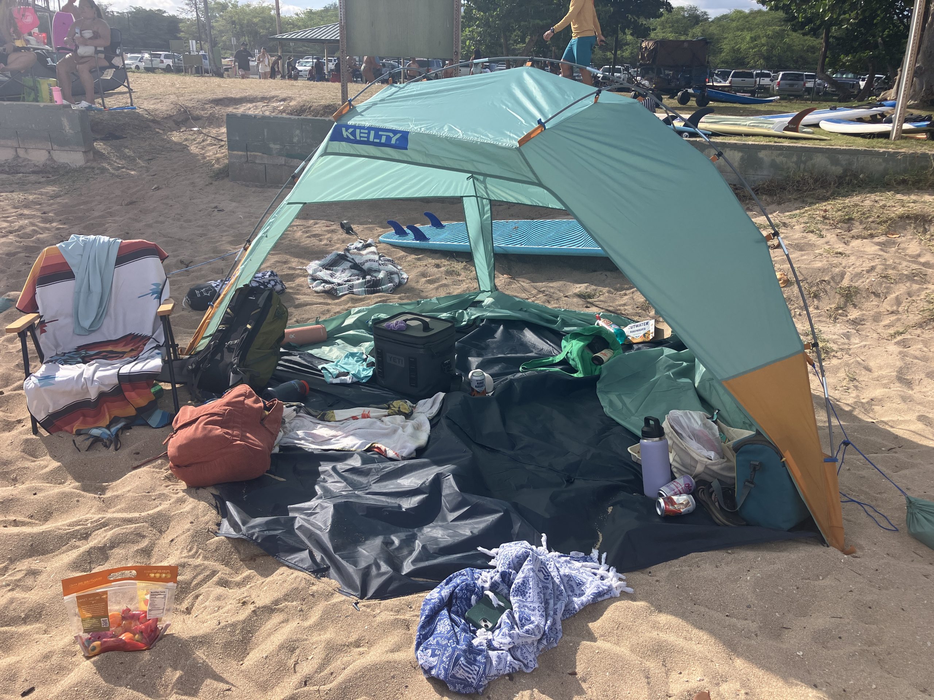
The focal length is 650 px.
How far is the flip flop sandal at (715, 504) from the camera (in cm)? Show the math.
Edge pixels: (697, 482), (738, 526)
Real size: about 27.8 cm
Size in pixels = sqrt((738 - 697)^2 + (526 - 482)^2) = 60 px
Depth = focal length * real size / size in pixels = 650 * 27.8 / 60 = 301.2 cm
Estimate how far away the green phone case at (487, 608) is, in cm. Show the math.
Edge pixels: (502, 596), (474, 626)
Real size: about 15.5 cm
Size in pixels = sqrt((502 - 474)^2 + (626 - 596)^2) = 41 px
Depth = focal length * real size / size in pixels = 650 * 15.5 / 41 = 245.7 cm
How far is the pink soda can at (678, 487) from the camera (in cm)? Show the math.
Edge pixels: (658, 490), (695, 486)
Real size: about 17.6 cm
Size in pixels = sqrt((695 - 658)^2 + (490 - 486)^2) = 37 px
Depth = focal length * real size / size in pixels = 650 * 17.6 / 37 = 309.2 cm
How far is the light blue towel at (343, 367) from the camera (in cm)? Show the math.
Edge pixels: (319, 367), (374, 363)
Real size: about 38.5 cm
Size in pixels = sqrt((374 - 319)^2 + (367 - 363)^2) = 55 px
Depth = focal length * real size / size in pixels = 650 * 38.5 / 55 = 455.0 cm
